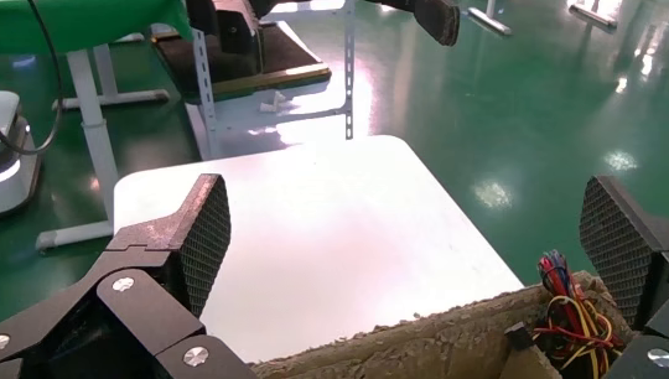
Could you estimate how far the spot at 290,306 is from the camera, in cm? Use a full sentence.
The spot at 290,306 has a depth from the camera of 77.9 centimeters.
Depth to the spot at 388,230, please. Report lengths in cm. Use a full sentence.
The distance from the camera to the spot at 388,230 is 89.8 centimeters.
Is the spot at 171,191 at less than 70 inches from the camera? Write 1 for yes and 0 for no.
1
